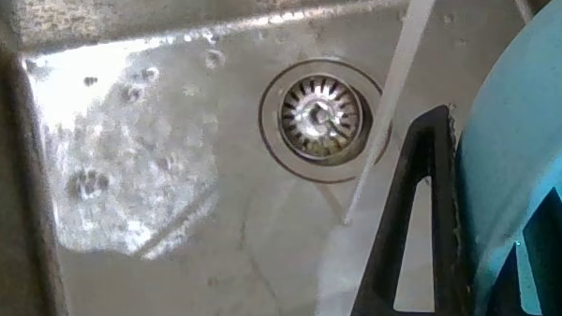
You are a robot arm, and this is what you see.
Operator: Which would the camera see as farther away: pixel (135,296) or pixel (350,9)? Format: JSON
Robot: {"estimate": "pixel (350,9)"}
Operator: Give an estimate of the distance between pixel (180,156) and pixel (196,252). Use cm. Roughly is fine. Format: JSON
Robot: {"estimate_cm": 8}
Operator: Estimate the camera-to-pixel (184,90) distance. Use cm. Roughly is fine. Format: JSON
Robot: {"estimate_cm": 54}
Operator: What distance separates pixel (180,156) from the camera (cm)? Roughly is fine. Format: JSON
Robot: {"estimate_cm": 52}
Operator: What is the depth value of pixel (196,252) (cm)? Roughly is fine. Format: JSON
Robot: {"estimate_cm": 50}
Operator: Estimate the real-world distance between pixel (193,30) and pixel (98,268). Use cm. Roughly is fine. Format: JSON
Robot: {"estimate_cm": 21}
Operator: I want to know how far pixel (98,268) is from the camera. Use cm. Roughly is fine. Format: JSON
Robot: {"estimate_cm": 49}
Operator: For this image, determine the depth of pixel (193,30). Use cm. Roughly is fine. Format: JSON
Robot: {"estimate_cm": 55}
